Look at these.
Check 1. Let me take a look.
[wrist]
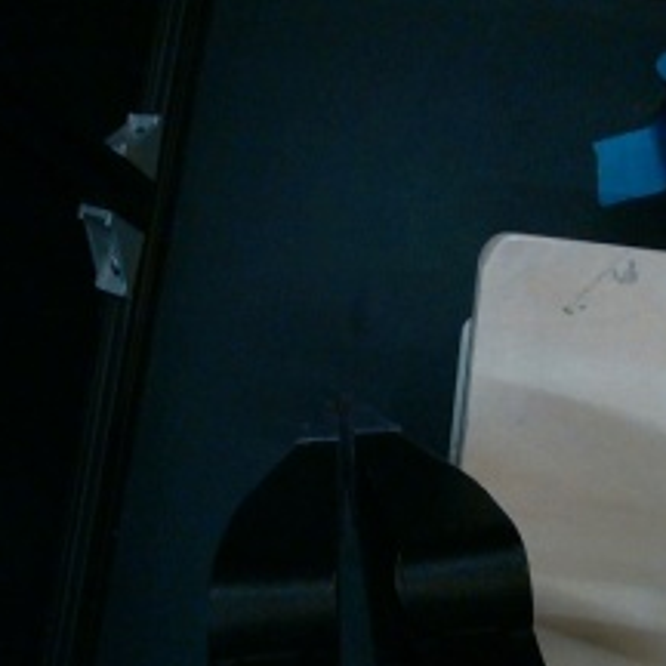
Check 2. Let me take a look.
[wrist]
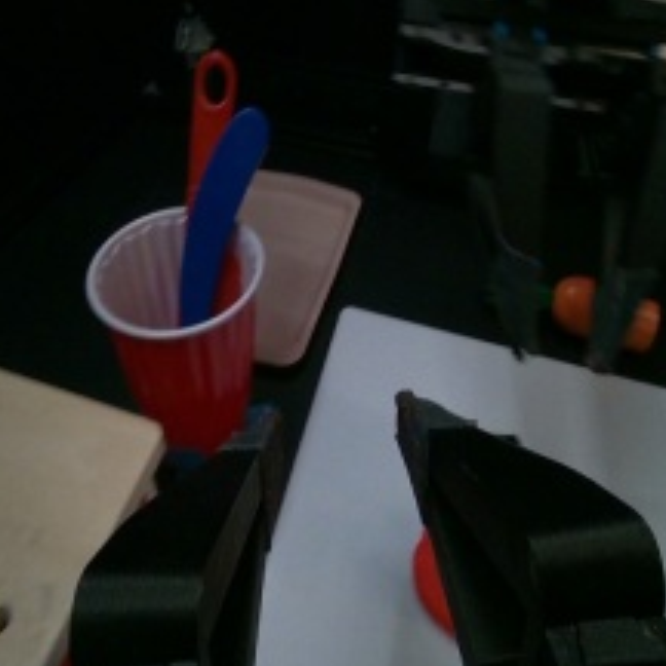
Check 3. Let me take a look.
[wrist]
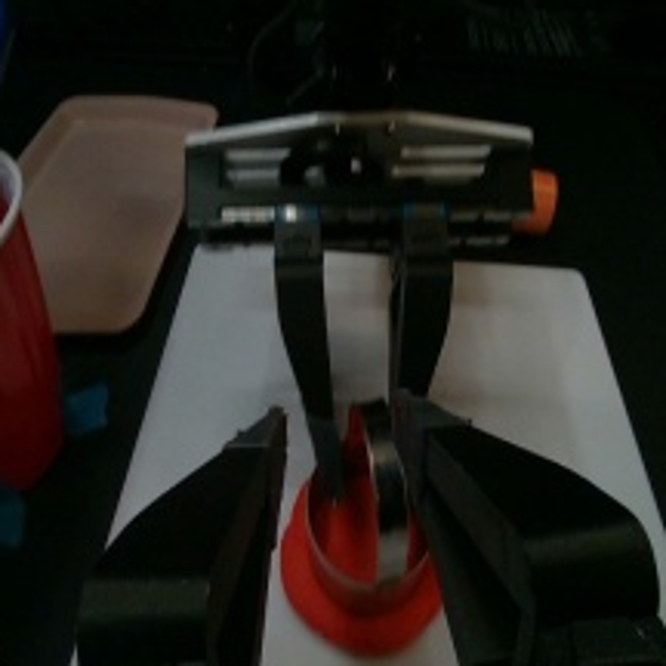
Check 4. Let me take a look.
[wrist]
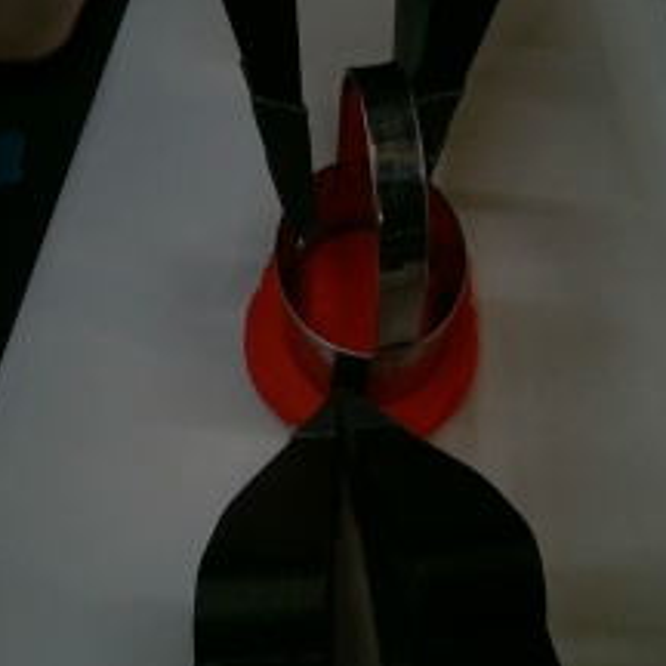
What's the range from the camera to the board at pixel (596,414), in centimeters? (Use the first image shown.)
12.2 cm.

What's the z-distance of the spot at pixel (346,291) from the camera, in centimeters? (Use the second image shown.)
42.8 cm.

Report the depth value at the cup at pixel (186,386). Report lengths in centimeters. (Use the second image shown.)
26.0 cm.

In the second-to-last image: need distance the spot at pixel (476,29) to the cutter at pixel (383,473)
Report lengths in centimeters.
45.5 cm.

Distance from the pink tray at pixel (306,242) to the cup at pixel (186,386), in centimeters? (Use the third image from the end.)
23.4 cm.

